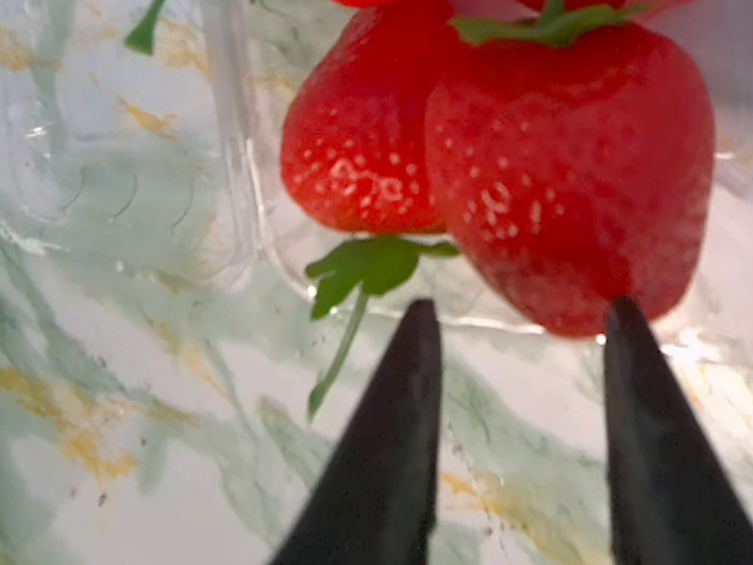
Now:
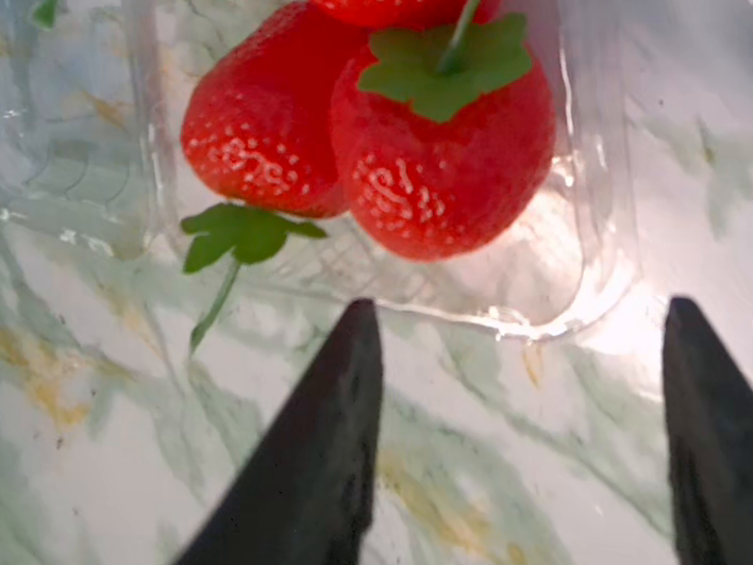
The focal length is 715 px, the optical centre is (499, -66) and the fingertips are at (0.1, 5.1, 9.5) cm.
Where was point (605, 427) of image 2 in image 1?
out of view
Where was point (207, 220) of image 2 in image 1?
[334, 259]
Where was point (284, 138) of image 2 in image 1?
[394, 147]
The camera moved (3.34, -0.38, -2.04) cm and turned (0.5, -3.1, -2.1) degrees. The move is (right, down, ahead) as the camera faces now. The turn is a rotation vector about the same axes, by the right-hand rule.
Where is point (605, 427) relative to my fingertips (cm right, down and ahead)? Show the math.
Match in image 1: out of view, so can't triangulate
Estimated depth ≈ 14.2 cm
Right of the camera ≈ 2.1 cm
Down from the camera ≈ 9.2 cm
Offset = (right, down, depth) - fingertips = (2.1, 9.2, 14.2) - (0.1, 5.1, 9.5) = (2.0, 4.1, 4.7) cm
Between the fingers? no
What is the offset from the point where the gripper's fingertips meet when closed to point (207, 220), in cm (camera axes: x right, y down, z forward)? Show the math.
Match in image 1: (334, 259)
Lens distortion: small
Without the rotation = (334, 259) rotated by (-0.5, 3.1, 2.1) degrees = (362, 257)
Disparity in x = 362 - 207 = 155 px
Pixels from centre = 362 - 499 = -137 px
Depth = (focal length × move right - pixels from centre × move ahead) / disparity = (715 × 3.34 - (-137) × (-2.04)) / 155 = (2388.1 - 279.48) / 155 = 2108.62 / 155 = 13.6 cm
Right of the camera ≈ -5.6 cm
Down from the camera ≈ 5.1 cm
Offset = (right, down, depth) - fingertips = (-5.6, 5.1, 13.6) - (0.1, 5.1, 9.5) = (-5.7, 0.0, 4.1) cm
Between the fingers? no
